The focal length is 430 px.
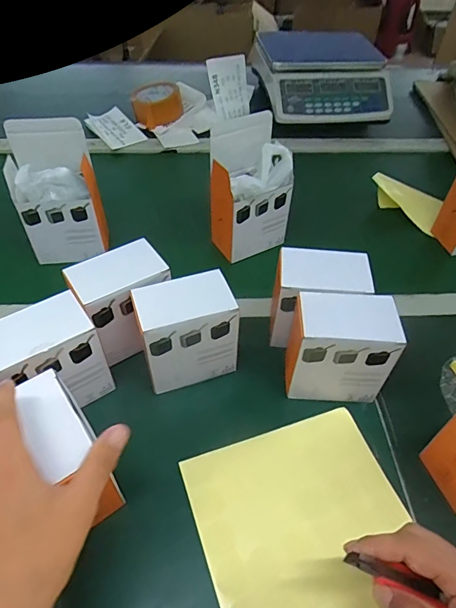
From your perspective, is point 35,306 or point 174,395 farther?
point 174,395

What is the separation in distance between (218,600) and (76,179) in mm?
476

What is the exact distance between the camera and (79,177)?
1.762 feet

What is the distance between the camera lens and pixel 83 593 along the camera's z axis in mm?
367

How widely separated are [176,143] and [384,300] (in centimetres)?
55.9

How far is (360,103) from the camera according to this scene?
85.9 cm

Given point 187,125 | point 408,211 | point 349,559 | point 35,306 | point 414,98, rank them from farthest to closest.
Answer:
1. point 414,98
2. point 187,125
3. point 408,211
4. point 35,306
5. point 349,559

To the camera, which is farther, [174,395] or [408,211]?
[408,211]

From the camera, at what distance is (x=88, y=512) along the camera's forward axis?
0.268 meters

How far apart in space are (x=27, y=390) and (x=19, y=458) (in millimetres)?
94

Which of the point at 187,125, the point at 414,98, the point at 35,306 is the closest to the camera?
the point at 35,306

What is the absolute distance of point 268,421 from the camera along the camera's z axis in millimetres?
476

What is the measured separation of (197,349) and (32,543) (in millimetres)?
232

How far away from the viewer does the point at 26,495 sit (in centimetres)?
25.3

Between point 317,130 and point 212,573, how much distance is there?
32.37 inches

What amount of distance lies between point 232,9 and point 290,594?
207.9cm

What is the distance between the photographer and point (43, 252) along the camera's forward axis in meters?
0.596

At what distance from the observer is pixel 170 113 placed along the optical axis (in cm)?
88.1

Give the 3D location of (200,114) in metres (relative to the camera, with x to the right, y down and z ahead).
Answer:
(-0.058, -0.401, 0.902)

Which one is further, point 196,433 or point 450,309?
point 450,309

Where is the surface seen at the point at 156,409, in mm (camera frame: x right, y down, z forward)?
(-82, 121, 489)

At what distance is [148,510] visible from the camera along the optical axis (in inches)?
16.67

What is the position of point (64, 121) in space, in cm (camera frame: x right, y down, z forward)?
(-20.5, -22.8, 53.2)
